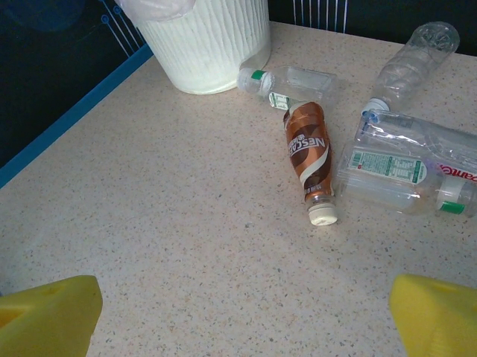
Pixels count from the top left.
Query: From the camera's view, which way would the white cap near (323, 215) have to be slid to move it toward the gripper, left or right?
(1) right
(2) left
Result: (2)
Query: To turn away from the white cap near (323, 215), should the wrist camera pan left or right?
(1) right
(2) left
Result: (2)
